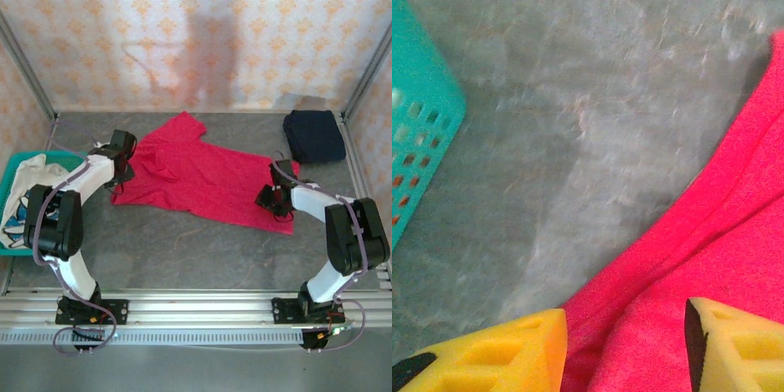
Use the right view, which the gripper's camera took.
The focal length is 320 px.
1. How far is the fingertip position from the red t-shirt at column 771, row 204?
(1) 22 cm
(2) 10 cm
2
